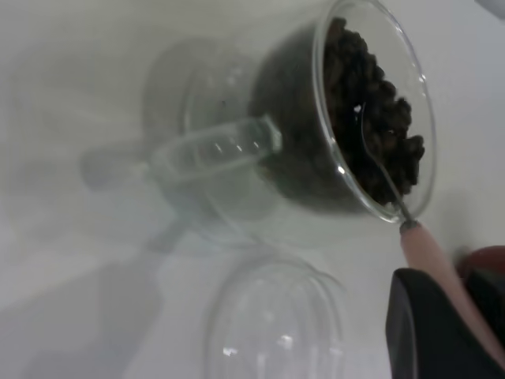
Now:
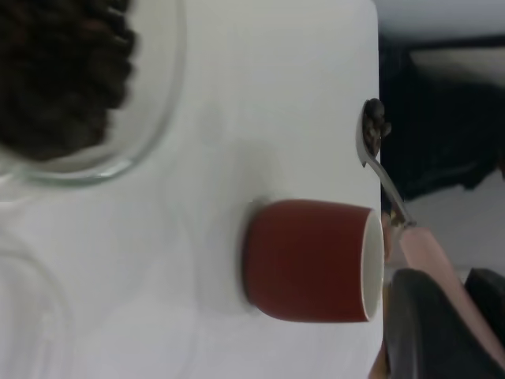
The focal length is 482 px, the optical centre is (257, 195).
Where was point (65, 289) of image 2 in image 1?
[337, 316]
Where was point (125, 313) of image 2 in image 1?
[375, 341]
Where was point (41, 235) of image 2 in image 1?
[321, 275]
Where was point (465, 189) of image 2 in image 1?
out of view
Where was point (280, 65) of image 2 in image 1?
[463, 126]
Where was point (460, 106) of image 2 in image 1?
out of view
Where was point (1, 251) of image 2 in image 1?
[302, 285]
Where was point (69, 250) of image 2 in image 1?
[337, 287]
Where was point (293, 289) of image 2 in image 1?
out of view
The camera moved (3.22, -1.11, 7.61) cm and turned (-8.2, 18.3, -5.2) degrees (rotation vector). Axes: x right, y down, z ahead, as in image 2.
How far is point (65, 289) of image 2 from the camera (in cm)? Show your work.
In image 1: (337, 316)
Lens distortion: small
With the camera's turn undone = (337, 316) rotated by (8.2, -18.3, 5.2) degrees = (174, 244)
Disparity in x = 174 - 65 = 109 px
Pixels from centre = 174 - 257 = -83 px
Depth = (focal length · move right - pixels from centre · move ahead) / disparity = (482 · 3.22 - (-83) · 7.61) / 109 = (1552.04 - (-631.63)) / 109 = 2183.67 / 109 = 20.0 cm
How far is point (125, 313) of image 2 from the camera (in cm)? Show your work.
In image 1: (375, 341)
Lens distortion: small
With the camera's turn undone = (375, 341) rotated by (8.2, -18.3, 5.2) degrees = (208, 268)
Disparity in x = 208 - 125 = 83 px
Pixels from centre = 208 - 257 = -49 px
Depth = (focal length · move right - pixels from centre · move ahead) / disparity = (482 · 3.22 - (-49) · 7.61) / 83 = (1552.04 - (-372.89)) / 83 = 1924.93 / 83 = 23.2 cm
